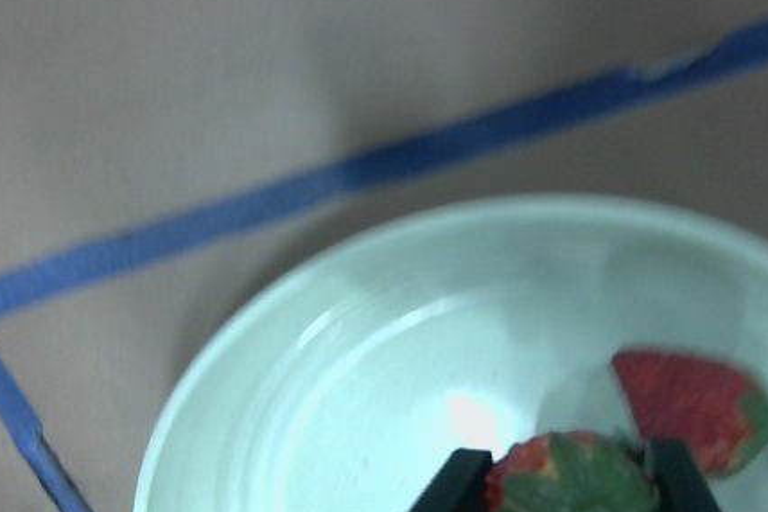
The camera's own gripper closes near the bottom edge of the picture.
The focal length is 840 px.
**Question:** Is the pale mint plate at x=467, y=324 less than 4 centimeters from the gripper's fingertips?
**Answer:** nope

